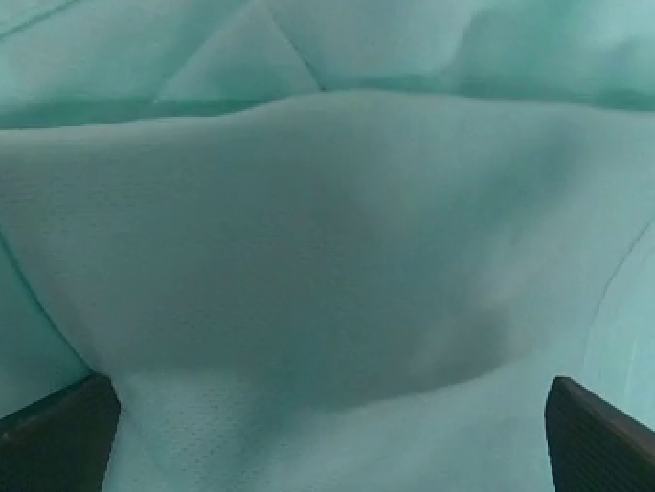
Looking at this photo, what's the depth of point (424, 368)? about 158 millimeters
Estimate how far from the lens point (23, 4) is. about 129 millimeters
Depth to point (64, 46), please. about 133 millimeters
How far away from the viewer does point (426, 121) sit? about 149 millimeters
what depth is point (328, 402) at about 157 millimeters
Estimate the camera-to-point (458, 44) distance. about 151 millimeters
